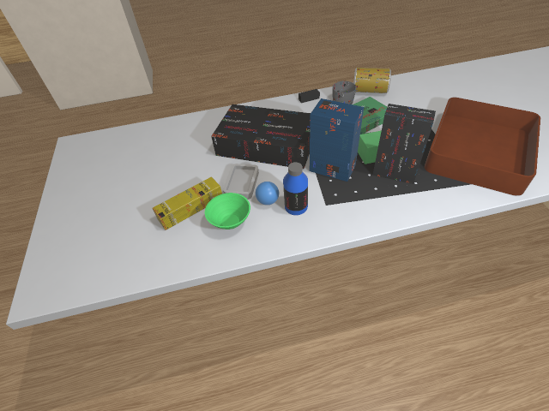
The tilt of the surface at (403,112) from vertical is 89°.
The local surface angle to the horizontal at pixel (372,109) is 0°.
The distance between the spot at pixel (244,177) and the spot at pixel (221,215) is 13.4 centimeters.
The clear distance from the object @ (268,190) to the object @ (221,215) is 2.9 centimeters.
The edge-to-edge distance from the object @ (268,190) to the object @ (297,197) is 1.5 centimeters.
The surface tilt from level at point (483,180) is 90°.
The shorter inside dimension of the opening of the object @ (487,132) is 21.8 centimeters.
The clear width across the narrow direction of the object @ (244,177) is 5.6 centimeters.
